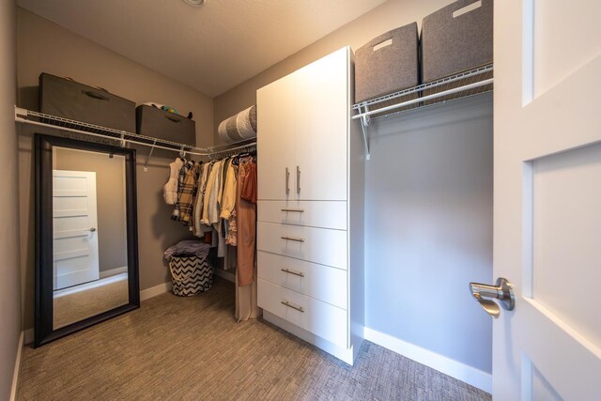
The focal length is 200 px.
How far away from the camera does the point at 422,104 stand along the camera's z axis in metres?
1.25

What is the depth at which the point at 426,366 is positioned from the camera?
1297 millimetres

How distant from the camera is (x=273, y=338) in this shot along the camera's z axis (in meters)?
1.55

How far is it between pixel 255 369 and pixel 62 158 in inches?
87.1

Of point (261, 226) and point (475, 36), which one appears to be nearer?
point (475, 36)

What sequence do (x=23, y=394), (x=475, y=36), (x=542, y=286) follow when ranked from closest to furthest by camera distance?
(x=542, y=286) → (x=475, y=36) → (x=23, y=394)

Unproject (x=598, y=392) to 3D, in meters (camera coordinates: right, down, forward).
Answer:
(0.37, 0.24, 0.25)

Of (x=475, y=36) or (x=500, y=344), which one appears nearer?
(x=500, y=344)

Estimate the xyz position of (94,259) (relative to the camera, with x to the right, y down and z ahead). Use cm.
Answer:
(-185, 53, 178)

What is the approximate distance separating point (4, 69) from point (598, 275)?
2.17 m

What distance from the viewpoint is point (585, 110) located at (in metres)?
0.27

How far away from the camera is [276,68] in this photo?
206 centimetres

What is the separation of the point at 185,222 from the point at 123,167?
770 millimetres

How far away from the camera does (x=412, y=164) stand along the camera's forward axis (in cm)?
134

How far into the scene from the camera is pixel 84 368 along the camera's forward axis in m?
1.26

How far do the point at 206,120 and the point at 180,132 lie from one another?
0.60 m

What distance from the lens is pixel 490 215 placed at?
1111 mm

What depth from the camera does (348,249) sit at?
3.97ft

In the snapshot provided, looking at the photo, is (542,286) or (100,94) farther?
(100,94)

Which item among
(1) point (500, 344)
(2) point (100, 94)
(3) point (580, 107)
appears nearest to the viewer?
(3) point (580, 107)

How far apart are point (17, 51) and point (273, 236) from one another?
90.3 inches

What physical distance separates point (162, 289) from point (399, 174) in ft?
8.72

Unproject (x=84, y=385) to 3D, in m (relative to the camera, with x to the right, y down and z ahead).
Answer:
(-1.25, 1.07, 1.15)
